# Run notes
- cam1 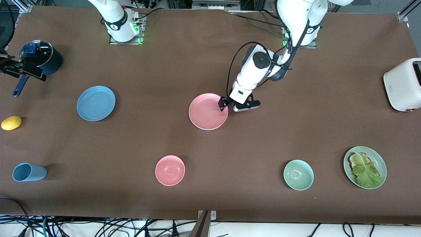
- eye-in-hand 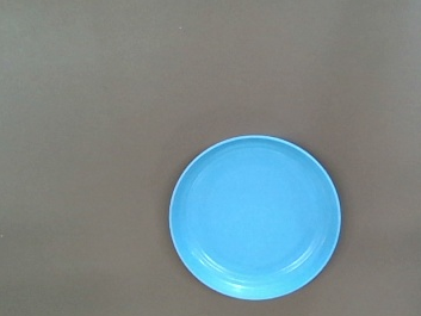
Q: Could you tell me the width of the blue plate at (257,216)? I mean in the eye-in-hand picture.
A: Just about 20.2 cm.
